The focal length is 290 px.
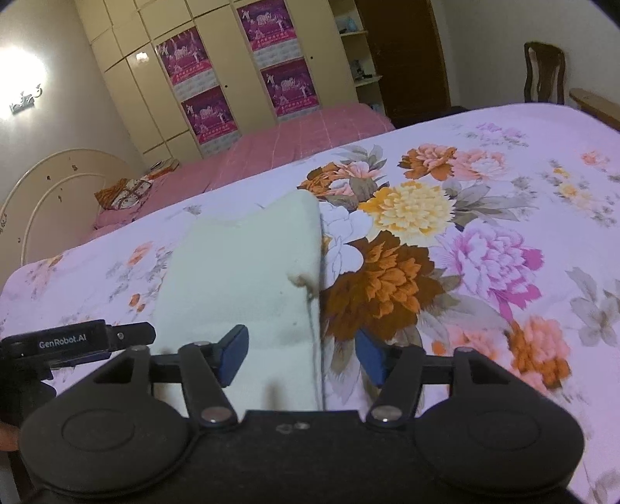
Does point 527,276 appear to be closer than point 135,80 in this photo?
Yes

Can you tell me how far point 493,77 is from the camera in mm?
1757

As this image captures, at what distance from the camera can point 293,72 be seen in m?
2.02

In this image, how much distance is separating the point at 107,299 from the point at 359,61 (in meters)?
2.89

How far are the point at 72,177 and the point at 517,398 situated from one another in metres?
2.18

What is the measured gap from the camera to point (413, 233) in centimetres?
28.1

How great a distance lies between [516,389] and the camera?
5.6cm

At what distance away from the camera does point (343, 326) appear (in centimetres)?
23.1

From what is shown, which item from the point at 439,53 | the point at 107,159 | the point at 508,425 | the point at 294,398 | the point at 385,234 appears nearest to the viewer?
the point at 508,425

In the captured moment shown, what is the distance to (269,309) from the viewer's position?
10.01 inches

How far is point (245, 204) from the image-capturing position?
1.474 ft

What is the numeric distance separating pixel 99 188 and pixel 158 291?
6.348 feet

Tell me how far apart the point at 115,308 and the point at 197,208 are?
0.23 metres

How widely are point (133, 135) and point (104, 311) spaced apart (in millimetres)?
2582

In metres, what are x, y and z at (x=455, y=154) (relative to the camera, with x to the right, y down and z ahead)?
(0.223, -0.163, 0.367)

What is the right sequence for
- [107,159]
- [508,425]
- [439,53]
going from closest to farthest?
[508,425] → [107,159] → [439,53]

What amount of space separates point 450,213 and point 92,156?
7.547 feet

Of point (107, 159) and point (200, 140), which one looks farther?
point (200, 140)

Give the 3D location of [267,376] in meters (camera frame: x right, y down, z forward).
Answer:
(-0.030, 0.089, 0.215)

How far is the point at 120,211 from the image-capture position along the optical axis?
63.50 inches

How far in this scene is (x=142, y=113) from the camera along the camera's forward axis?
2.06m

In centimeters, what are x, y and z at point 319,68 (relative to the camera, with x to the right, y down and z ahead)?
(11.2, -162.9, 200.8)

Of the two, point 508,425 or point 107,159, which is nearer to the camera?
point 508,425
